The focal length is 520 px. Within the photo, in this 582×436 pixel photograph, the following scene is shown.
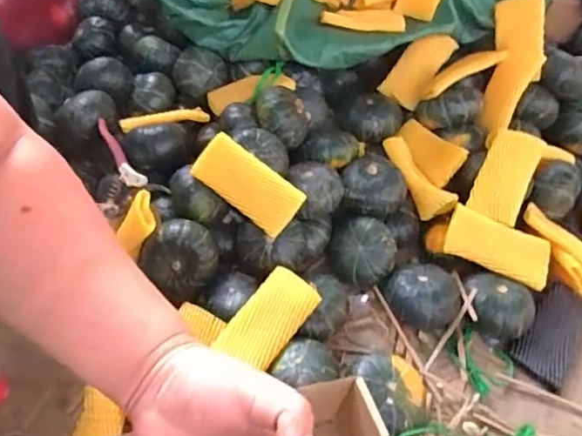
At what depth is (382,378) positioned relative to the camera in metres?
0.62

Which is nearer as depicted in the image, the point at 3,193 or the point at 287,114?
the point at 3,193

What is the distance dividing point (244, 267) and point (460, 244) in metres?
0.30

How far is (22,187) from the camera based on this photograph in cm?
29.1

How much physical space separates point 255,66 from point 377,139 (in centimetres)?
24.9

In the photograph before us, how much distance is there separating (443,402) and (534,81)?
556 mm

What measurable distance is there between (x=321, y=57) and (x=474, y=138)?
285 mm

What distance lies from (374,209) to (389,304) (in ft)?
0.44

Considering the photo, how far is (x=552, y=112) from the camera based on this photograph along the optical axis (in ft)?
3.05

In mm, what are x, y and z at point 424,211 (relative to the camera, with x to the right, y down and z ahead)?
(200, -12, 812)

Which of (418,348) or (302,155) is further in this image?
(302,155)

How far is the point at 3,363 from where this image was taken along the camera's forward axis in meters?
0.63

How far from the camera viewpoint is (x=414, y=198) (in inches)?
32.01

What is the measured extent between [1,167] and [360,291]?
21.98 inches

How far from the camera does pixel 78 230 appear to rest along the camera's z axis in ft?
1.02

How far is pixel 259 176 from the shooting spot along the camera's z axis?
0.69 m

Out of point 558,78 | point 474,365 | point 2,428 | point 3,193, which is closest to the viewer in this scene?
point 3,193

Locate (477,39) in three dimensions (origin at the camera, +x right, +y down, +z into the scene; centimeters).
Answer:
(32.7, -31.6, 93.9)

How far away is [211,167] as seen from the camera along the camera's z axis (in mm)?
689

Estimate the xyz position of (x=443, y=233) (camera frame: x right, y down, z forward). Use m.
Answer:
(0.217, 0.021, 0.780)

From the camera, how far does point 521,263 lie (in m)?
0.74

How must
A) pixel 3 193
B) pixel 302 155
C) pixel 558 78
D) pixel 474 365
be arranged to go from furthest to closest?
pixel 558 78 > pixel 302 155 > pixel 474 365 > pixel 3 193

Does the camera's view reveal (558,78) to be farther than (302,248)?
Yes
